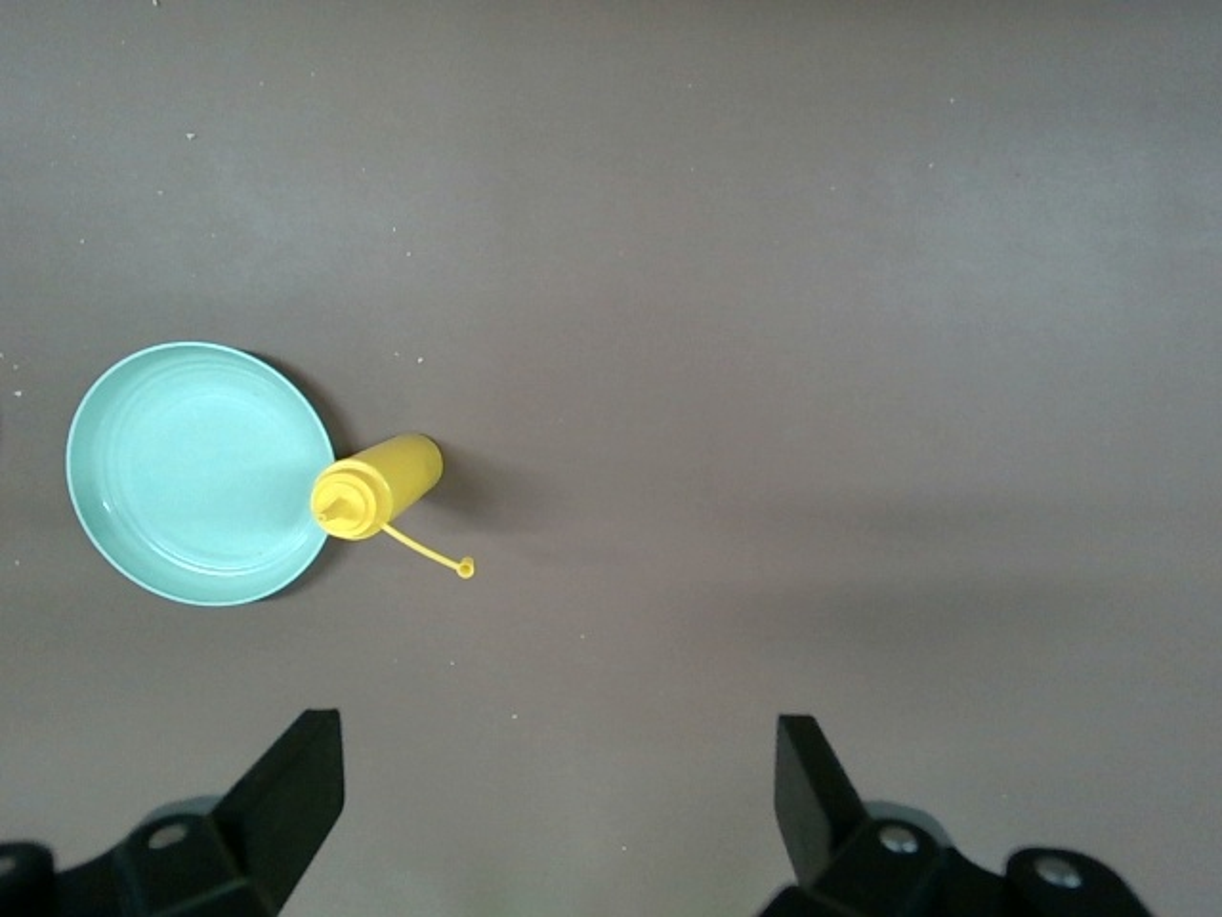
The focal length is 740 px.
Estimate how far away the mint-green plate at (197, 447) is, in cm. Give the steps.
Physical span ≈ 19.7 cm
Edge pixels: (185, 603), (211, 344)
Apparent span = sqrt((211 - 185)^2 + (603 - 344)^2) = 260 px
Distance = focal length * physical span / apparent span = 740 * 19.7 / 260 = 56.1 cm
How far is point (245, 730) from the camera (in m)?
0.602
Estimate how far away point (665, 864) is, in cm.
62.4
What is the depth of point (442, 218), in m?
0.534
